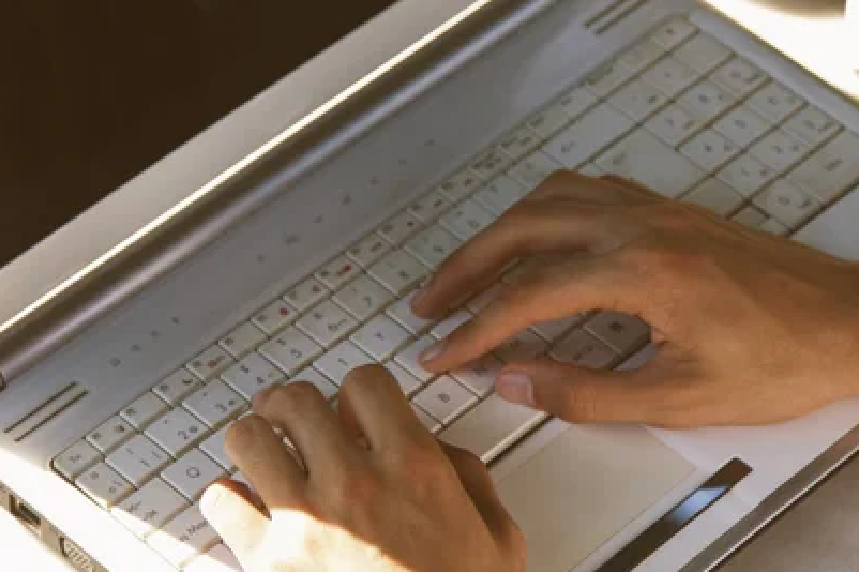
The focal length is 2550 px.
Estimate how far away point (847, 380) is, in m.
0.92
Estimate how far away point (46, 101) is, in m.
0.91
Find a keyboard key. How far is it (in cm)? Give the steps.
Pixel: (652, 166)
Endpoints: (607, 151), (699, 181)
Size in the image = √((699 - 607)² + (181 - 151)²) = 97 px
Real size ≈ 3.8 cm
Distance from the camera = focal length × real size / size in the image = 2550 × 3.8 / 97 = 99.9 cm
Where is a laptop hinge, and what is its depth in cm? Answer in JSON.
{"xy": [251, 183], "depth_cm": 99.6}
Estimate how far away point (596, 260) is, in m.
0.93
